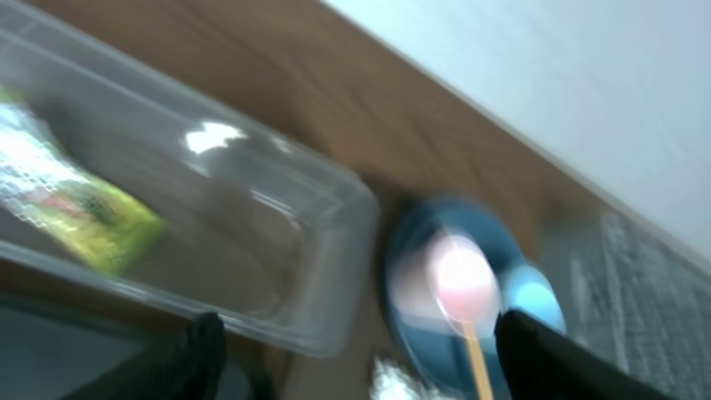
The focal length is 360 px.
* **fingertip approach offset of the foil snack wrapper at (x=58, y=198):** 6 in
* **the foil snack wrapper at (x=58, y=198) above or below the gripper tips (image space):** above
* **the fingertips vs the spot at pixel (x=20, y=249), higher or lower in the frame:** lower
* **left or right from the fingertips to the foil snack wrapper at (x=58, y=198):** left
